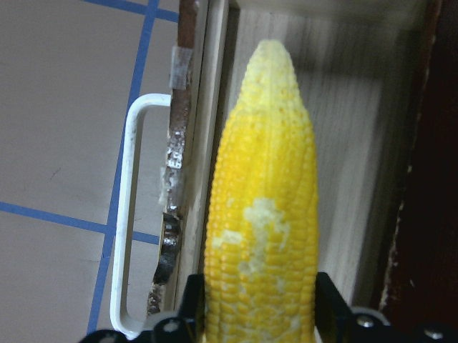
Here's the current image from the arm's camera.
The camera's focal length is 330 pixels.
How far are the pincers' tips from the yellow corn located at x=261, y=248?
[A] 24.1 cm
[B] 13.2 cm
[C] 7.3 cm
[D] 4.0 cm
[D]
